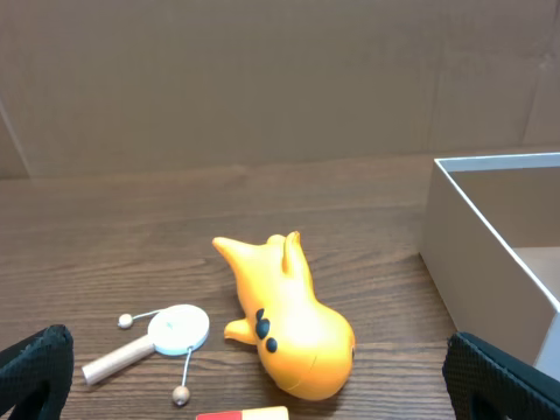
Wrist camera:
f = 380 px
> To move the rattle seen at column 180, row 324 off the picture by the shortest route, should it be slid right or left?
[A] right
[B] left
[B] left
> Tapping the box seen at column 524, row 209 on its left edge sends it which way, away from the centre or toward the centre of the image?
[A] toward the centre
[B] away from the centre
[B] away from the centre
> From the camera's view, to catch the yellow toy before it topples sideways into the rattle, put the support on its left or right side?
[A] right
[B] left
[B] left
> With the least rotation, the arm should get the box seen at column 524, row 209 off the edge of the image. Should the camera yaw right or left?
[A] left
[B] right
[A] left
